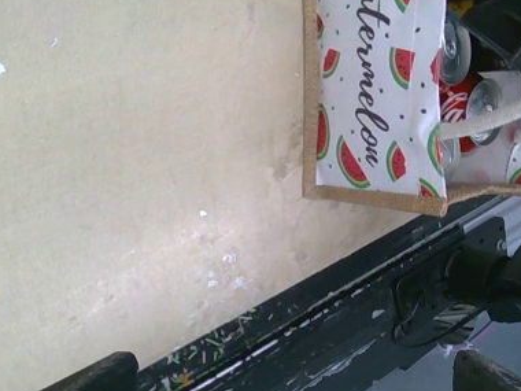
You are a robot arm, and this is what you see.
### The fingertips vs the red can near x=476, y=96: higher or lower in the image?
lower

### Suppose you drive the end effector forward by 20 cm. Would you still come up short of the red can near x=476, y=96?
yes

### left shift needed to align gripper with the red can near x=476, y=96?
no

